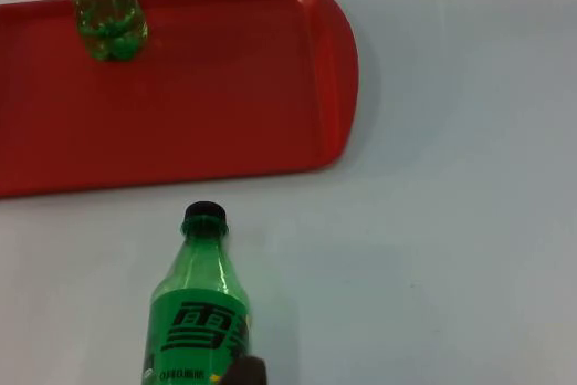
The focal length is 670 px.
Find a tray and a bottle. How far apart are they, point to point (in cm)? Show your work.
Tray: pixel (242, 83), depth ≈ 59.7 cm
Bottle: pixel (198, 329), depth ≈ 37.5 cm
Gap in the image plane ≈ 18.1 cm
Depth gap = 59.7 - 37.5 = 22.2 cm
Straight-line distance = sqrt(gap in the image plane^2 + depth gap^2) = sqrt(18.1^2 + 22.2^2) = 28.6 cm
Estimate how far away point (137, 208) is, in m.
0.51
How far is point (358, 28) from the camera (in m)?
0.65
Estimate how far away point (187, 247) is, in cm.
43.7
